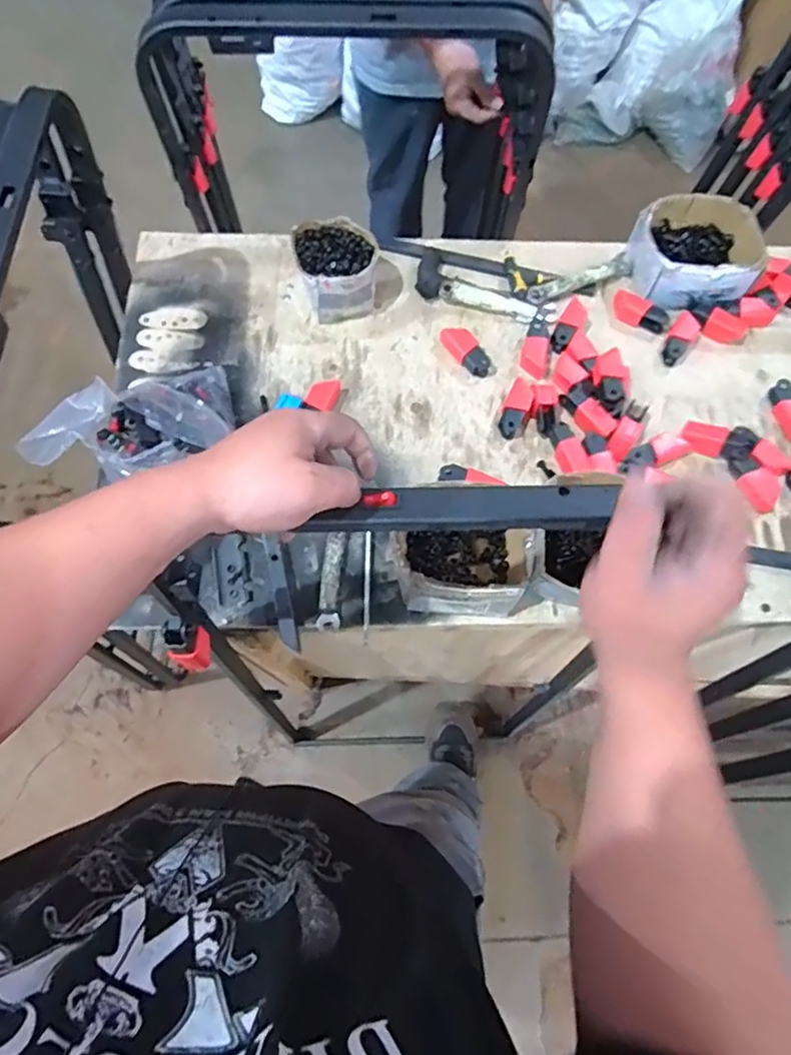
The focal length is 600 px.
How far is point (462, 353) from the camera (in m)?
0.84
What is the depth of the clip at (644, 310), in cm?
88.9
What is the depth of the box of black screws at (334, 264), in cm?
86.4
